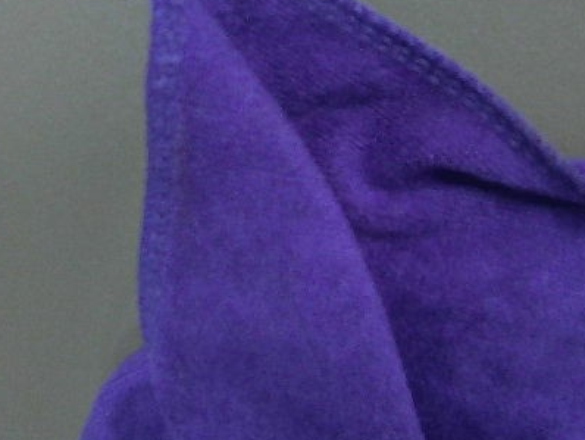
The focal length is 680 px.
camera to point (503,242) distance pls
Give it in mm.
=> about 144 mm
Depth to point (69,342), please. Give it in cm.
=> about 16.4 cm
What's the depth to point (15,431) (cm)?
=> about 17.1 cm
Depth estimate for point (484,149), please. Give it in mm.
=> about 135 mm
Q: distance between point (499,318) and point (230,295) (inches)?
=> about 2.3 in
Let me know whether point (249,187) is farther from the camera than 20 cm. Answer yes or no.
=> no
